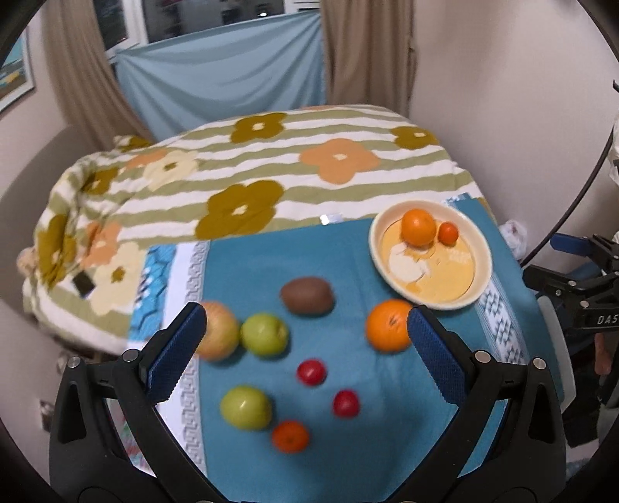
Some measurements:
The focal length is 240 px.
* **camera-to-brown kiwi at (306, 295) distance (millimetres):** 277
* **extra camera distance the small mandarin at (448, 233) compared to the yellowish apple at (221, 336) (millimetres):** 100
* **less depth (pixel (175, 338) vs the cream plate at (484, 267)):** pixel (175, 338)
